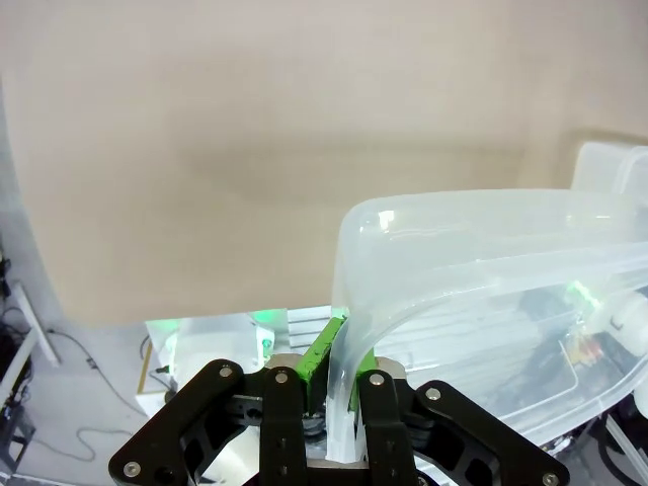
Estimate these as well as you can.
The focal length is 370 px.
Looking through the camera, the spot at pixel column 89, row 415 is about 1664 millimeters away.
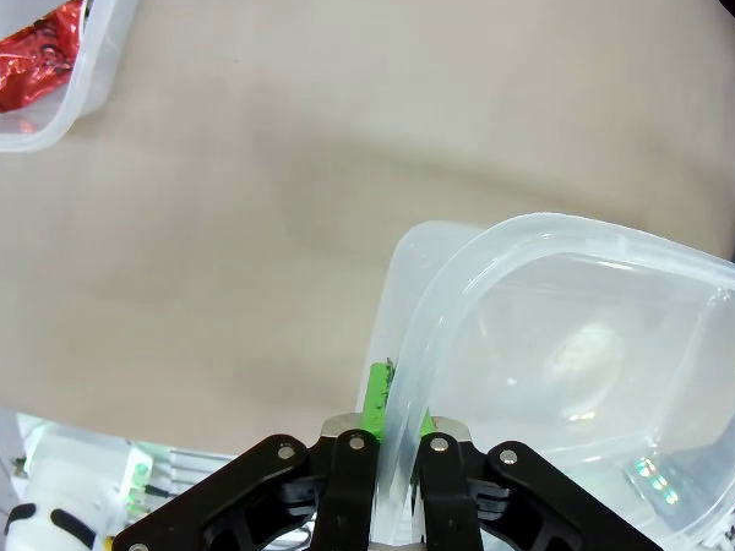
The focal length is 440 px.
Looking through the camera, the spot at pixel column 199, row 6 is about 257 millimeters away.
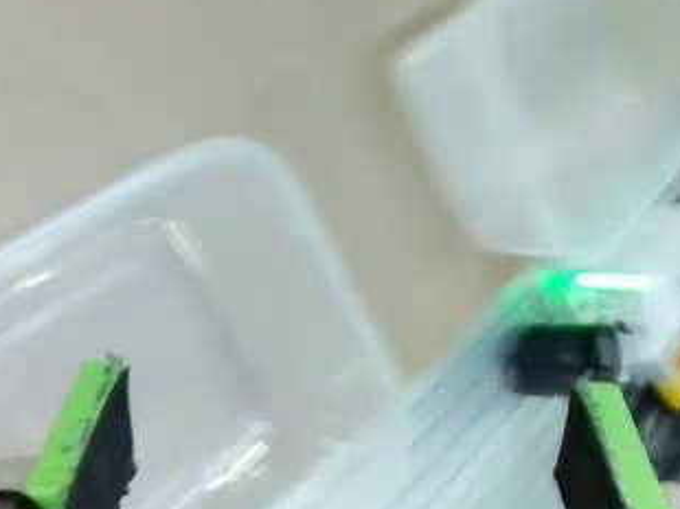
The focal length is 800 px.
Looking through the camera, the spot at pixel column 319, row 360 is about 513 millimeters away.
